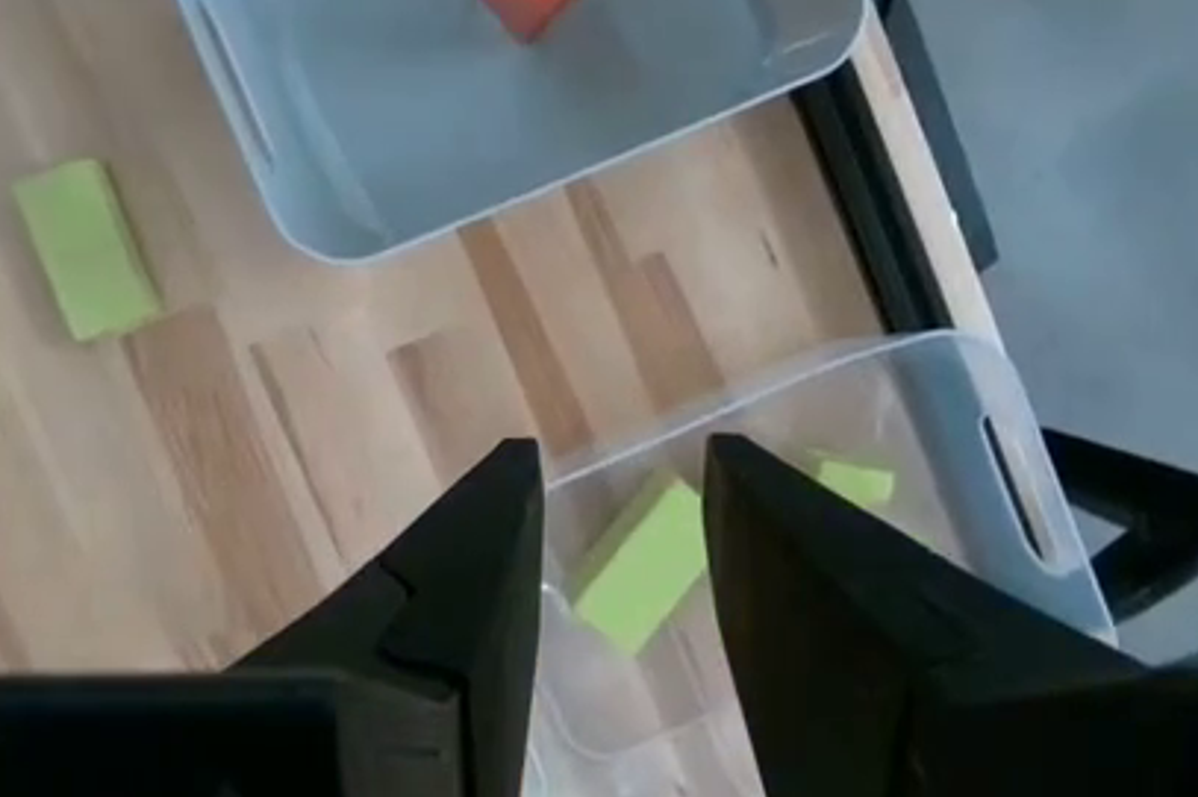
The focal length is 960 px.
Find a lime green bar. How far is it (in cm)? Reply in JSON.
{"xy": [646, 563], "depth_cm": 34.9}
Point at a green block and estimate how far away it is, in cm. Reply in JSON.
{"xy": [69, 204], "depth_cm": 35.0}
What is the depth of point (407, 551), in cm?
7.7
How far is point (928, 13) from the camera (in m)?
1.275
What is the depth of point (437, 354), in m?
0.376
